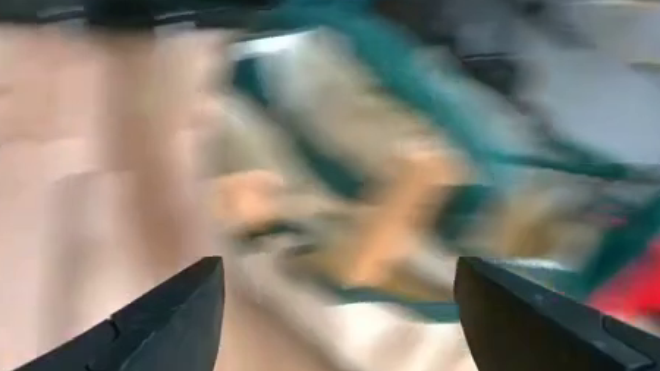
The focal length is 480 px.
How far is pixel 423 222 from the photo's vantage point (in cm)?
22.0

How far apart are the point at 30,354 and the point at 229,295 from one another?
11.3cm

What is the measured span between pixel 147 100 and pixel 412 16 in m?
0.271

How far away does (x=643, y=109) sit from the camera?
8.449ft

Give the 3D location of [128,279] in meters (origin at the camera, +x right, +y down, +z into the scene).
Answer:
(-0.126, 0.058, 0.287)

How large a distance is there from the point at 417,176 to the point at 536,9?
3.580 m

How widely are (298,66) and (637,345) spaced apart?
203mm

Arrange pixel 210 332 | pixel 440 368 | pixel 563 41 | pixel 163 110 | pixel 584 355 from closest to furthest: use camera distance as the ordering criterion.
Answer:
pixel 584 355, pixel 210 332, pixel 440 368, pixel 163 110, pixel 563 41

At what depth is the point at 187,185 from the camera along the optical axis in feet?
1.155

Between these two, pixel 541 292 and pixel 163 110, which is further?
pixel 163 110

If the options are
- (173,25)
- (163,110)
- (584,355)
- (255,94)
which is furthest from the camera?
(173,25)

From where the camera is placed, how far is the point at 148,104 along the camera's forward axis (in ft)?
1.342

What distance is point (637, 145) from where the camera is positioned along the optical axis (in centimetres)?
230.0

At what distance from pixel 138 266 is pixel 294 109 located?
0.486 ft

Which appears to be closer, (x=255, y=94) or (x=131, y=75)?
(x=255, y=94)

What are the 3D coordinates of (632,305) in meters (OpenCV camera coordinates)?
(0.205, 0.082, 0.330)

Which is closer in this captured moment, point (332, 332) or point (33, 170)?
point (332, 332)

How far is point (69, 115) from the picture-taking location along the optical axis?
37.9 cm

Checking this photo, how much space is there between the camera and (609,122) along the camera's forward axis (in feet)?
7.867

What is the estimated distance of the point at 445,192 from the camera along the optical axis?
0.214 meters

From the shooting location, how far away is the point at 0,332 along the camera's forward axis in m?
0.247

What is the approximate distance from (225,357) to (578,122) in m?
2.448

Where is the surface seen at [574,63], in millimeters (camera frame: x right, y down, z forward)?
(1390, -696, 2790)
